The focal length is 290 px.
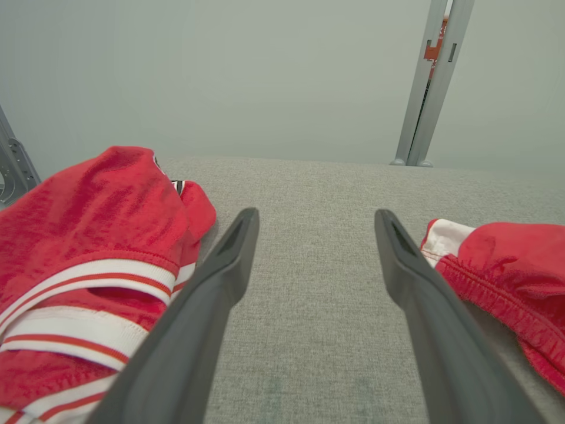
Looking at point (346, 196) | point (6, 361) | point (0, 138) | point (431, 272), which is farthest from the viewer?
point (0, 138)

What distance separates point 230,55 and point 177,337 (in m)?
0.626

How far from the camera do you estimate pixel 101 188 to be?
6.95 inches

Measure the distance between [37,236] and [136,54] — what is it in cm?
55.7

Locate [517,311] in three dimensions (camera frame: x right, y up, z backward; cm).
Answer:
(13.4, -5.7, -15.2)

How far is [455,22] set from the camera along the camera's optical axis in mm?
497

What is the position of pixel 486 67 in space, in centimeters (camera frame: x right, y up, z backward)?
(41.2, 29.3, -53.3)

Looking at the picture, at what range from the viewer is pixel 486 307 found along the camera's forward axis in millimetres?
162

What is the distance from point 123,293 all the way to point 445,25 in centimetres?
65.8

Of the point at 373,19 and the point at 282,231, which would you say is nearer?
the point at 282,231

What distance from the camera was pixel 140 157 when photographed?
0.188 meters

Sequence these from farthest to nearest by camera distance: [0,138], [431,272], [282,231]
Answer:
[0,138], [282,231], [431,272]

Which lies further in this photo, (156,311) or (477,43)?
(477,43)

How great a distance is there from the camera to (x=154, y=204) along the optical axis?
186mm

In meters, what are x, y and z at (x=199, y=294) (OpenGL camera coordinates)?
(-0.020, -0.020, -0.073)

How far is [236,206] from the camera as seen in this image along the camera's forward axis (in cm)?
29.5

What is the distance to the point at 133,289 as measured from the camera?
17.1cm

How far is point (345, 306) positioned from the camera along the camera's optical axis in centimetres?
19.8

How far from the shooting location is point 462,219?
0.884 feet

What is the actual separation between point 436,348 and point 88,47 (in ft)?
2.580

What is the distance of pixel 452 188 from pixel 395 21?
377 millimetres

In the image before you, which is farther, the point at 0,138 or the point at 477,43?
the point at 0,138

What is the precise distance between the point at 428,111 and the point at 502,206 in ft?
1.257
